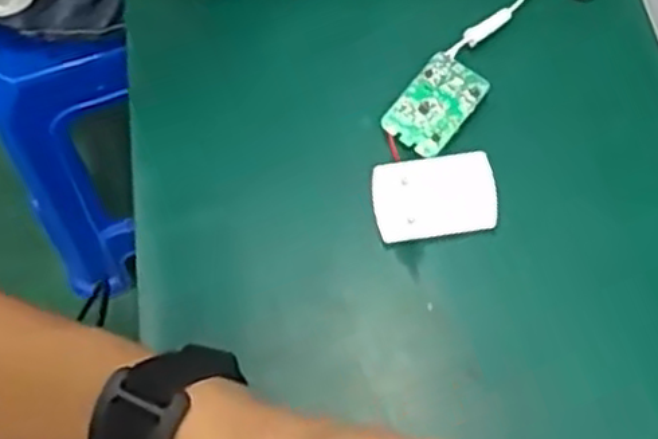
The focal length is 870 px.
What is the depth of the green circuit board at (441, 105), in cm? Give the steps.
Endpoints: (468, 66), (396, 153)
Real span ≈ 5.9 cm
Apparent span = √((468 - 396)² + (153 - 66)²) = 113 px
Depth = focal length × real span / apparent span = 870 × 5.9 / 113 = 45.4 cm
